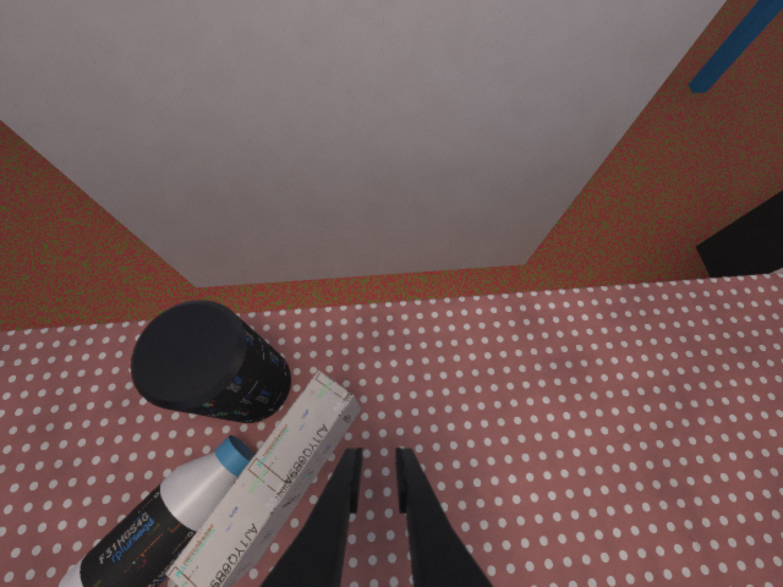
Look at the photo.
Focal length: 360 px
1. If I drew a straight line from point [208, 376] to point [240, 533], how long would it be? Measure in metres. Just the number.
0.090
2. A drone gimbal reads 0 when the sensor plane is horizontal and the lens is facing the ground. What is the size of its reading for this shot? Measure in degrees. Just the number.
23
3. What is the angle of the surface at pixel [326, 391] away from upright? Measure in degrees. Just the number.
90
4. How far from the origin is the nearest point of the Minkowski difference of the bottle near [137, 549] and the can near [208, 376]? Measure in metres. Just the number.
0.010
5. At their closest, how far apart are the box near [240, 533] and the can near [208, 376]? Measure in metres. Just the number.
0.029
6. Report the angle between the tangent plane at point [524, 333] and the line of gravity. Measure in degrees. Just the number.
90
